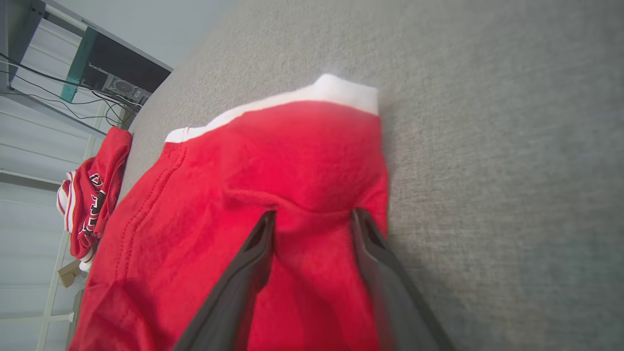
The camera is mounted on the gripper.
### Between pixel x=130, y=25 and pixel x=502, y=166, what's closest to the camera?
pixel x=502, y=166

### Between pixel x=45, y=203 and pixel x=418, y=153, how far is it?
266.8 cm

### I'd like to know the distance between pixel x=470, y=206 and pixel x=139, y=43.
92.8 cm

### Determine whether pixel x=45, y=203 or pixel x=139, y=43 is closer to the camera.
pixel x=139, y=43

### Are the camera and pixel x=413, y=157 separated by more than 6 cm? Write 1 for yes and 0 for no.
1

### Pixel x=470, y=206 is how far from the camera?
7.3 cm

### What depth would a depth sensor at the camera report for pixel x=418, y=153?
8.6 cm

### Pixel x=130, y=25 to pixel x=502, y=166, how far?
89.1 cm

